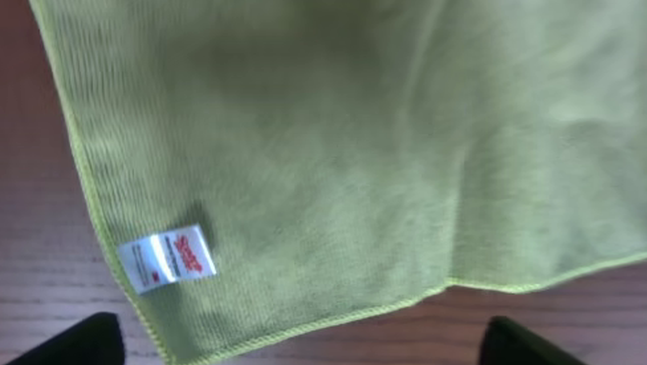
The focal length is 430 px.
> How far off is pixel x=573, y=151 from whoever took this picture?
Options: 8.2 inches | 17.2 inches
8.2 inches
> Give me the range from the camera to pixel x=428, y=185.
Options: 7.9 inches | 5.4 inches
7.9 inches
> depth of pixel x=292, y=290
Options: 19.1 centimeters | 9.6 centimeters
19.1 centimeters
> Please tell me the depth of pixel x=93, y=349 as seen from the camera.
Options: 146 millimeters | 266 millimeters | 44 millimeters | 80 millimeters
80 millimeters
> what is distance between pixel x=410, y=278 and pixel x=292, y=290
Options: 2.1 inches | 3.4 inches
2.1 inches
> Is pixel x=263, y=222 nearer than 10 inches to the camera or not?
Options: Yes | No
Yes
